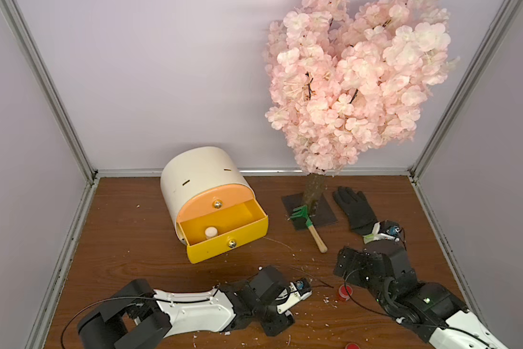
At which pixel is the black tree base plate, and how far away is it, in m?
(322, 214), 1.105 m
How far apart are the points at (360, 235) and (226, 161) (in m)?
0.48
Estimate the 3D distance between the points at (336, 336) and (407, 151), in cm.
69.6
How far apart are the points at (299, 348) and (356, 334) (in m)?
0.15
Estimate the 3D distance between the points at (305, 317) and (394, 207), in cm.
49.6
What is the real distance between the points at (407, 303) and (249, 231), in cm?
40.9
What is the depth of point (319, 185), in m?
1.00
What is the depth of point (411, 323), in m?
0.53
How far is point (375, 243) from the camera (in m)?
0.61
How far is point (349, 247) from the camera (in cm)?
70.7
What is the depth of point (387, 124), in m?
0.72
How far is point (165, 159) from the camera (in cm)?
94.9
